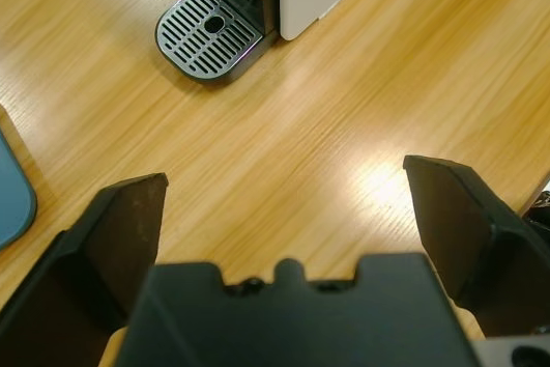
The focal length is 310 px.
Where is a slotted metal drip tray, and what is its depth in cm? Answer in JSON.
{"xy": [203, 35], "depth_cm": 28.1}
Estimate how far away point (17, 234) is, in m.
0.27
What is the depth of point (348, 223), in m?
0.28
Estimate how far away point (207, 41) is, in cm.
27.9
